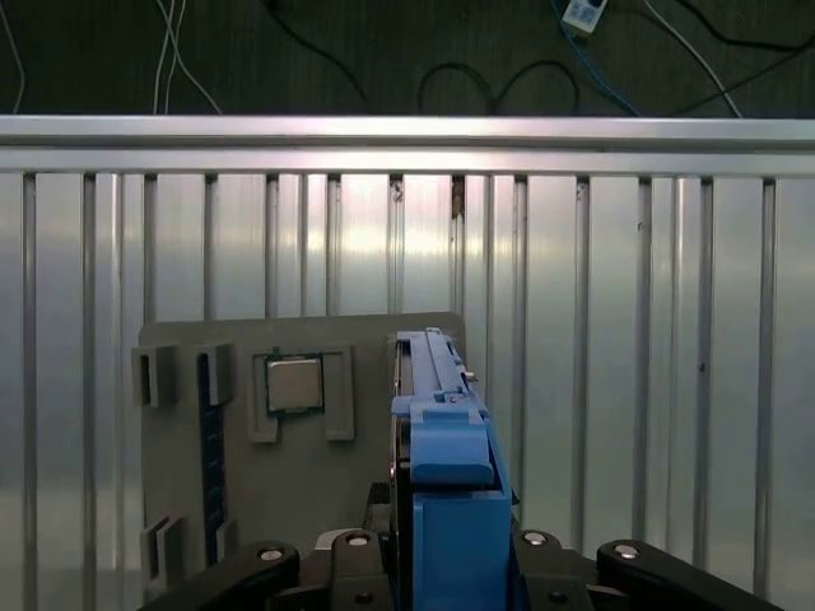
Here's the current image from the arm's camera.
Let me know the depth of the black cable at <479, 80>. I'd estimate 45.4 in.
